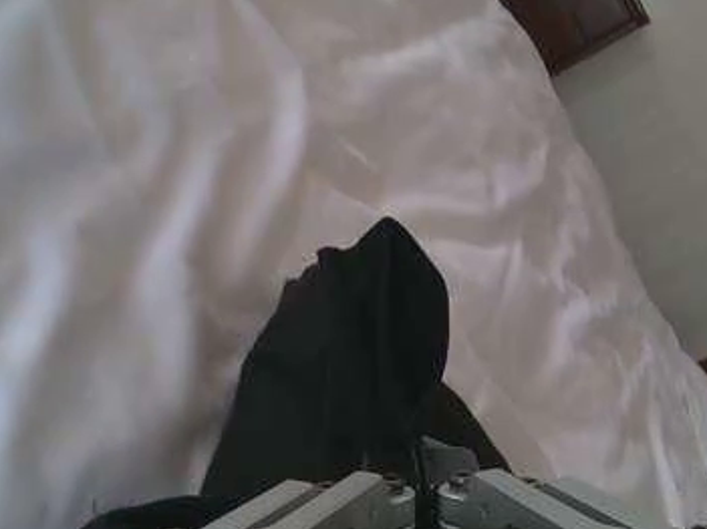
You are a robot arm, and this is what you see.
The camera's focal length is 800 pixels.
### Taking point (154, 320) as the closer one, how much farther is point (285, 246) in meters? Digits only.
0.104

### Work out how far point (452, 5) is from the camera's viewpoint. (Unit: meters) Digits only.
1.028

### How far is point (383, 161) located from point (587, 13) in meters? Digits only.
2.508

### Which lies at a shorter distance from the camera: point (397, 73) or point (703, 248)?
point (397, 73)

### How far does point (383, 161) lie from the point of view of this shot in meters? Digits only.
0.583

